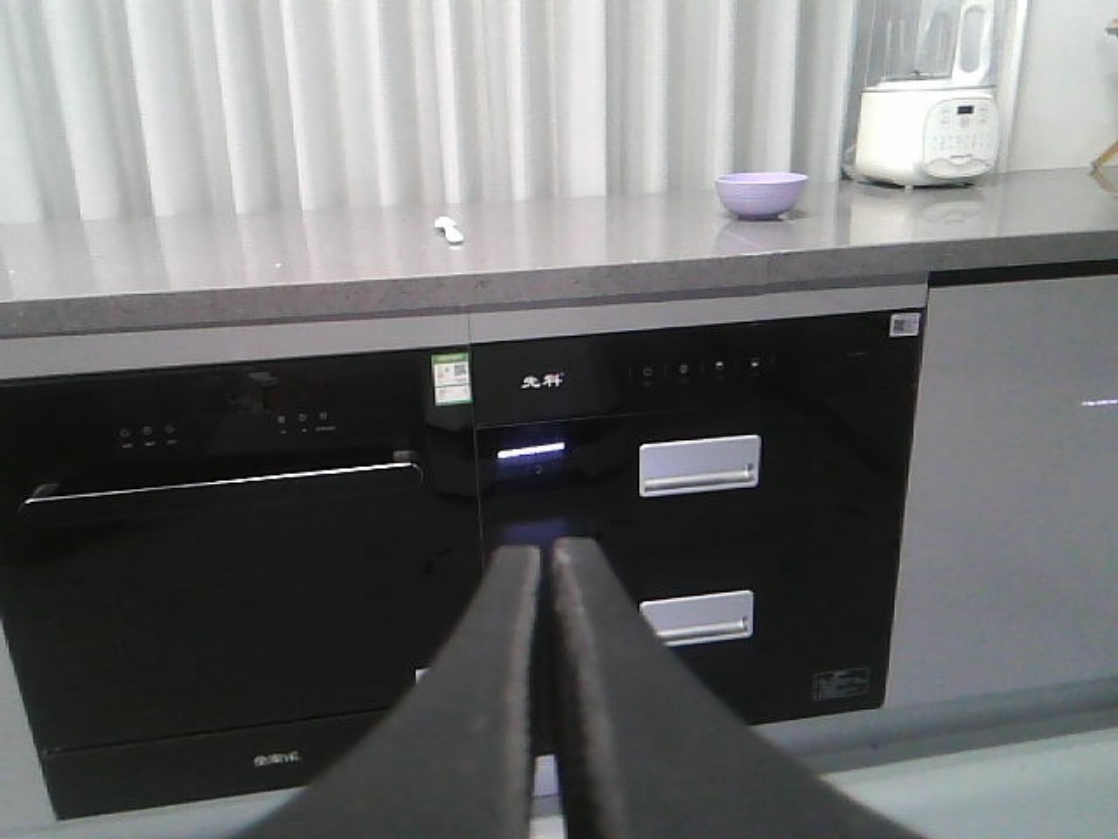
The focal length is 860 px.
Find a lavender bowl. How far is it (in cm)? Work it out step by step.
Pixel: (746, 193)
Endpoints: (721, 197), (801, 193)
Size in the image = sqrt((801 - 721)^2 + (197 - 193)^2) = 80 px
Physical size: about 11.8 cm
Distance = focal length * physical size / size in the image = 860 * 11.8 / 80 = 126.8 cm
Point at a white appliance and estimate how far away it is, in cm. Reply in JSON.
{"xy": [930, 109], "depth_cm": 149.1}
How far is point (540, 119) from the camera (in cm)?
164.4
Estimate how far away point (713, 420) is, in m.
1.131
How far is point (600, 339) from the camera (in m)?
1.064
